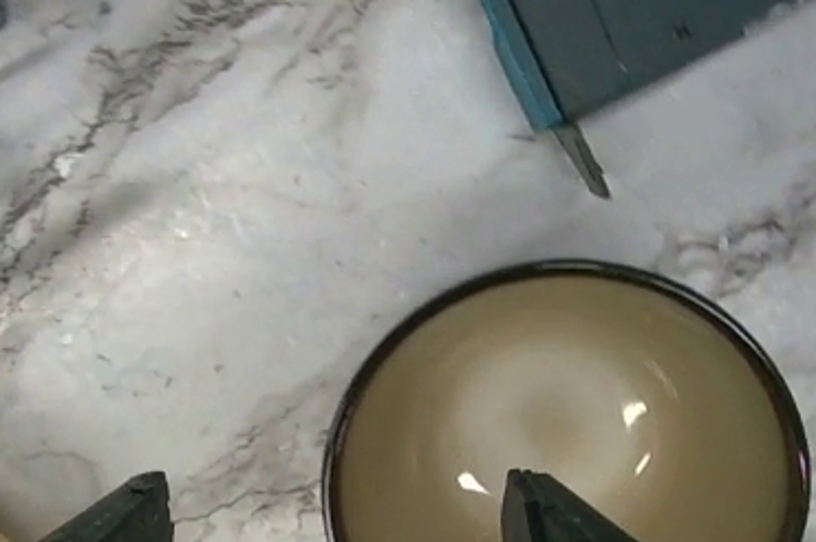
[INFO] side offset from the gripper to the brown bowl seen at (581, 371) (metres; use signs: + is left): -0.065
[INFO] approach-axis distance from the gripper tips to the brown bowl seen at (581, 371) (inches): 3.1
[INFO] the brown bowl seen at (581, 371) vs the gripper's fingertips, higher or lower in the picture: higher
